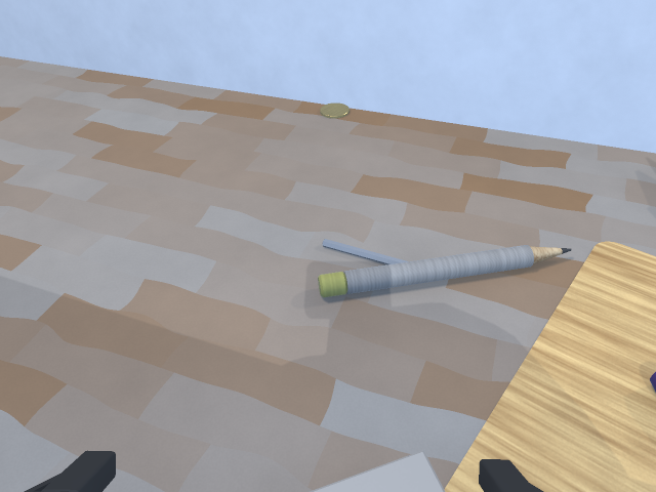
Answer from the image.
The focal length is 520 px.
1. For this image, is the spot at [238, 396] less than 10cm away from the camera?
Nope
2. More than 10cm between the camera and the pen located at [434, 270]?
Yep
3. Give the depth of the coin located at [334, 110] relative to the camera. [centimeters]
39.0cm
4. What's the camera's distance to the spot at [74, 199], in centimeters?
31.5cm
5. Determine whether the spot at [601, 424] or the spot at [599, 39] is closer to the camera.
The spot at [601, 424]
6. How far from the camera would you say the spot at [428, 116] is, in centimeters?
75.2cm
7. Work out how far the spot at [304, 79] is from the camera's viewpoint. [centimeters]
79.1cm
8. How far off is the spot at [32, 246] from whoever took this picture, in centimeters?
28.2cm
